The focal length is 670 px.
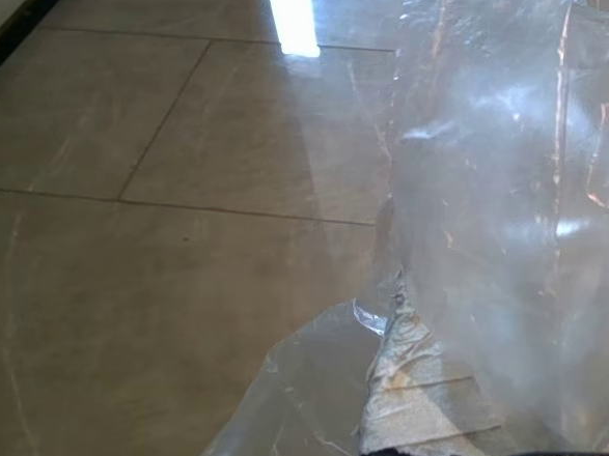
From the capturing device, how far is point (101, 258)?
1.02 m

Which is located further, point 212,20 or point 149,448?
point 212,20

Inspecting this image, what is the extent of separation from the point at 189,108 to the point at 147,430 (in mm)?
565

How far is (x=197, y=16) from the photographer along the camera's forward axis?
1385mm

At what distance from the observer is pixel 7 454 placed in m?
0.86

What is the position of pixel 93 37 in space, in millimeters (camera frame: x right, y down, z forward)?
(-397, -369, 1379)

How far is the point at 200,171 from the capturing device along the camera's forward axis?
1104 mm

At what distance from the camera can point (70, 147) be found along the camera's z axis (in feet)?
3.89

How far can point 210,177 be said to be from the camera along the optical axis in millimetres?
1090

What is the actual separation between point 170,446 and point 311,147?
488 millimetres

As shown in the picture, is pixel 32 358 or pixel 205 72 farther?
pixel 205 72

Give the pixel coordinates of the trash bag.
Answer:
[579,143]

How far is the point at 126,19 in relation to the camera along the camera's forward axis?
1.41 metres

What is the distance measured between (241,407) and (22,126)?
67.8 centimetres

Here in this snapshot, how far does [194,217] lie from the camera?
1045mm

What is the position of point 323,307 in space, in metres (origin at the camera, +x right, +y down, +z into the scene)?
(0.027, 0.103, 0.908)

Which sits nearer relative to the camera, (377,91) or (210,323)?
(210,323)

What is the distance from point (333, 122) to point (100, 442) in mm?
571
